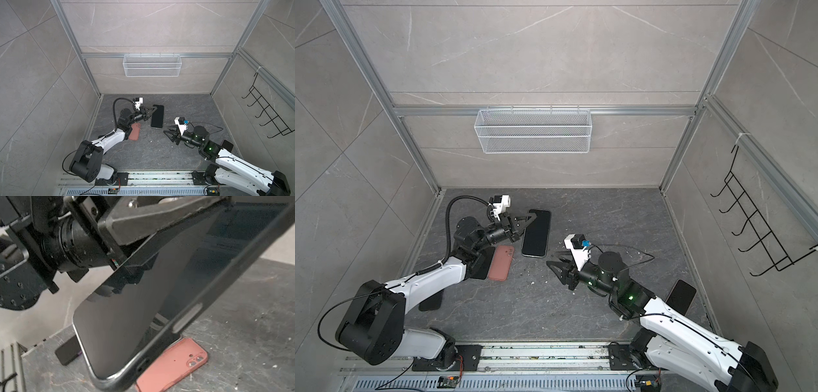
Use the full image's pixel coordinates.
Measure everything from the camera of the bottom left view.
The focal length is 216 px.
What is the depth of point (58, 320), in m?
0.73
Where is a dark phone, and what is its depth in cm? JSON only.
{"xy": [67, 353], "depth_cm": 55.1}
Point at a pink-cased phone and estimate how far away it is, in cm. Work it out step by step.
Location: (171, 368)
Edge pixels: (137, 389), (200, 346)
Apparent span = √((200 - 137)² + (389 - 346)²) = 76 px
Real span ≈ 15.1 cm
Depth = focal length × real span / apparent span = 216 × 15.1 / 76 = 42.9 cm
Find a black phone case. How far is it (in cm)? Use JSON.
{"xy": [186, 319], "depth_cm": 9.9}
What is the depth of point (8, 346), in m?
0.68
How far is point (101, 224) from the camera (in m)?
0.16
